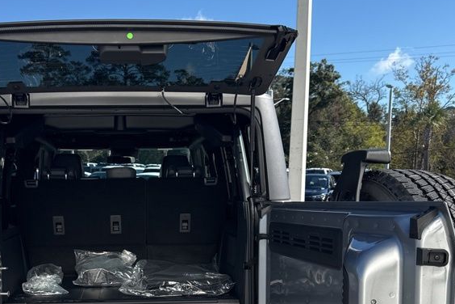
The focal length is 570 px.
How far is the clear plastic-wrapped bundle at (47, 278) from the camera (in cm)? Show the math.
Edge pixels: (22, 290), (67, 290)
Real size ≈ 26.7 cm
Size in pixels = 67 - 22 = 45 px
Depth = focal length × real size / size in pixels = 570 × 26.7 / 45 = 338.2 cm
